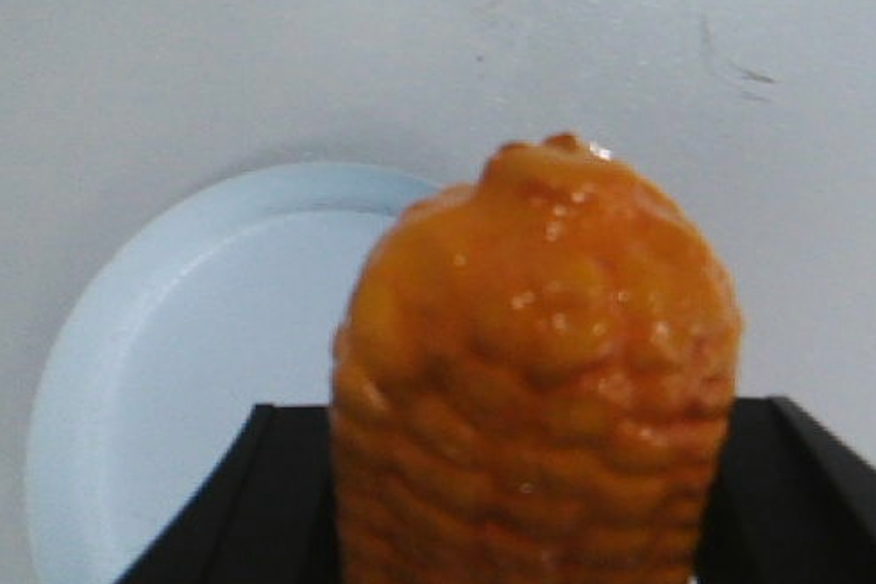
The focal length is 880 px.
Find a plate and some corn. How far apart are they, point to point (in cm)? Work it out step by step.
Plate: at (158, 359), depth: about 28.9 cm
Corn: at (540, 306), depth: about 8.7 cm
Gap across the image: about 12.2 cm
Depth gap = 28.9 - 8.7 = 20.2 cm
Distance = sqrt(gap across the image^2 + depth gap^2) = sqrt(12.2^2 + 20.2^2) = 23.6 cm
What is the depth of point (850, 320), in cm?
27.2
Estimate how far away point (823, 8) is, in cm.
28.7
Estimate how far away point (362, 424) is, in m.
0.09
